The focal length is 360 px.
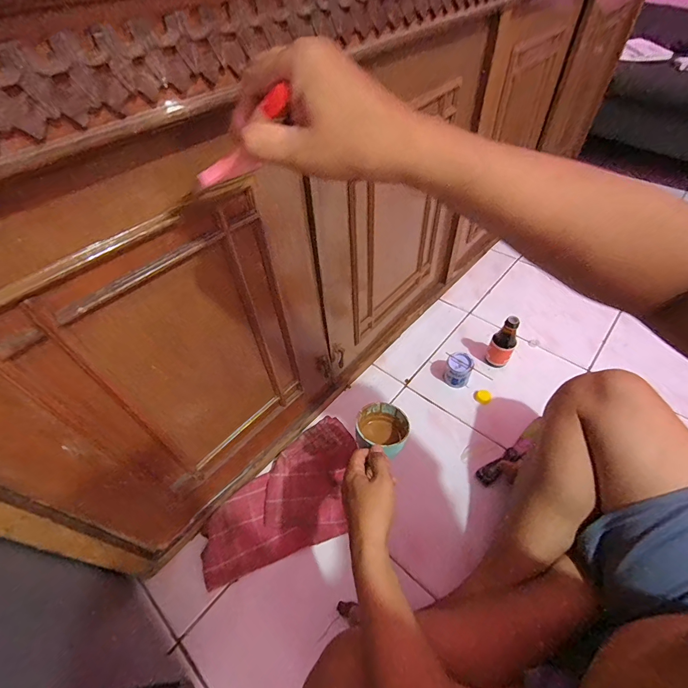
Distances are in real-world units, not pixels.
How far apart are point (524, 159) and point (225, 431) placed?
552 mm

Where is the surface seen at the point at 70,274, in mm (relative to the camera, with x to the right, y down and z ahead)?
(-236, -60, 307)

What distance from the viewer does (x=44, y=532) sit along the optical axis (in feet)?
1.32

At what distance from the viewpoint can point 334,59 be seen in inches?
8.73

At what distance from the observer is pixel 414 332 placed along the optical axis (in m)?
0.95

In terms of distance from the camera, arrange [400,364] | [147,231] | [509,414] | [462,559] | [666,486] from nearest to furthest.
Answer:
[147,231], [666,486], [462,559], [509,414], [400,364]

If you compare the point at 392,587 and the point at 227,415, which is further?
the point at 227,415

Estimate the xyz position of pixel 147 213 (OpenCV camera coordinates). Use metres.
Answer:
(-0.184, -0.122, 0.334)

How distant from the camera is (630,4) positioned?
1005 mm

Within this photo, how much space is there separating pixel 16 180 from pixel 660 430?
74.4 cm

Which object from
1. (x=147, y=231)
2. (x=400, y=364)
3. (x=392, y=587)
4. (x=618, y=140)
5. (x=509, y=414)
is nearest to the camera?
(x=147, y=231)

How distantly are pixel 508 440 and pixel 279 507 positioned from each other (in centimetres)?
47.0

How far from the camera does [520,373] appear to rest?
836mm

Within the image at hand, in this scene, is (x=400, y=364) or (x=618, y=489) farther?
(x=400, y=364)

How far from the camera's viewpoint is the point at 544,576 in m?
0.51

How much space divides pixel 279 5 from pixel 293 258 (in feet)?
0.87

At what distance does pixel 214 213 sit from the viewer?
14.81 inches

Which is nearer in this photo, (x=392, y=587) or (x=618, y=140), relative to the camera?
(x=392, y=587)

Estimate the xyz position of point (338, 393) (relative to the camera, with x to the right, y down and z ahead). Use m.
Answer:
(-0.011, 0.111, 0.801)

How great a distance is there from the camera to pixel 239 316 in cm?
48.4

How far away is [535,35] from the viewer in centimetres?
92.2

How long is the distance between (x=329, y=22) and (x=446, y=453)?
689 mm

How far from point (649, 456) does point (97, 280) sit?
2.298 ft
